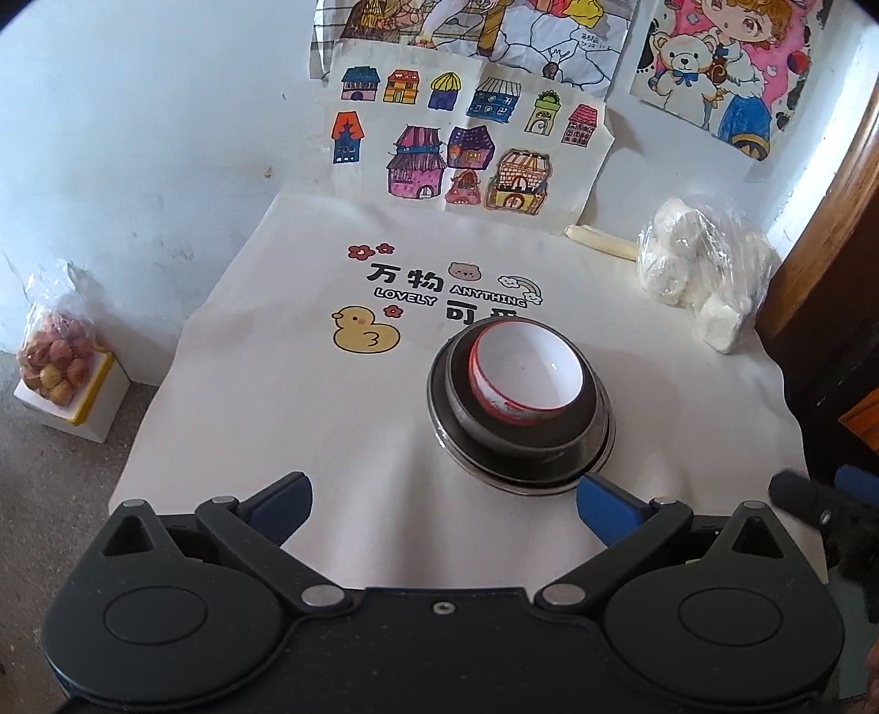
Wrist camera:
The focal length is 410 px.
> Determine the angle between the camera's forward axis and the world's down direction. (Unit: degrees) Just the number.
41
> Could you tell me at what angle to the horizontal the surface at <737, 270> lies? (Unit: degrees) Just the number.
41
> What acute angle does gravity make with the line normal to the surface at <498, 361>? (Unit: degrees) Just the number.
11
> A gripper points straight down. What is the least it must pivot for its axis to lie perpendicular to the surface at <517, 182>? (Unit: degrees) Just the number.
84
